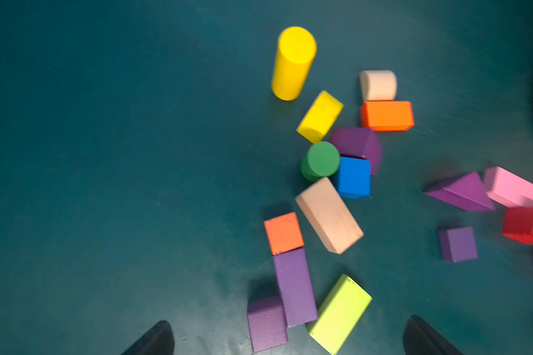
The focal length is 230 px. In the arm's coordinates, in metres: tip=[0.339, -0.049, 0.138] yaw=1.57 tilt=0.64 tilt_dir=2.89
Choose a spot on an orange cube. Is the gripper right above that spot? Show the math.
Orange cube: pixel (284, 233)
Going straight down, the gripper lands at: (262, 272)
Offset right in the picture ≈ 0.018 m
Offset up in the picture ≈ 0.033 m
Picture right, in the arm's axes = (cos(yaw), sin(yaw)) = (cos(1.57), sin(1.57)) = (0.001, 1.000)
Picture up, in the arm's axes = (-sin(yaw), cos(yaw)) = (-1.000, 0.001)
Move = offset right × picture right + offset up × picture up = 0.018 × (0.001, 1.000) + 0.033 × (-1.000, 0.001) = (-0.033, 0.018) m
Target = tip + move = (0.339, -0.049) + (-0.033, 0.018) = (0.306, -0.031) m
Distance to move = √((-0.033)² + 0.018²) = 0.038 m
Lined up (within 0.02 m)? 0.038 ≥ 0.02, so no
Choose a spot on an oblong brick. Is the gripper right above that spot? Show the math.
Oblong brick: pixel (295, 286)
Going straight down, the gripper lands at: (262, 272)
Offset right in the picture ≈ 0.028 m
Offset up in the picture ≈ -0.010 m
Picture right, in the arm's axes = (cos(yaw), sin(yaw)) = (cos(1.57), sin(1.57)) = (0.001, 1.000)
Picture up, in the arm's axes = (-sin(yaw), cos(yaw)) = (-1.000, 0.001)
Move = offset right × picture right + offset up × picture up = 0.028 × (0.001, 1.000) + (-0.010) × (-1.000, 0.001) = (0.010, 0.028) m
Target = tip + move = (0.339, -0.049) + (0.010, 0.028) = (0.349, -0.021) m
Distance to move = √(0.010² + 0.028²) = 0.030 m
Lined up (within 0.02 m)? 0.030 ≥ 0.02, so no
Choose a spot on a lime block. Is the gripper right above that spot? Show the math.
Lime block: pixel (340, 314)
Going straight down, the gripper lands at: (262, 272)
Offset right in the picture ≈ 0.069 m
Offset up in the picture ≈ -0.034 m
Picture right, in the arm's axes = (cos(yaw), sin(yaw)) = (cos(1.57), sin(1.57)) = (0.001, 1.000)
Picture up, in the arm's axes = (-sin(yaw), cos(yaw)) = (-1.000, 0.001)
Move = offset right × picture right + offset up × picture up = 0.069 × (0.001, 1.000) + (-0.034) × (-1.000, 0.001) = (0.034, 0.069) m
Target = tip + move = (0.339, -0.049) + (0.034, 0.069) = (0.373, 0.020) m
Distance to move = √(0.034² + 0.069²) = 0.077 m
Lined up (within 0.02 m)? 0.077 ≥ 0.02, so no
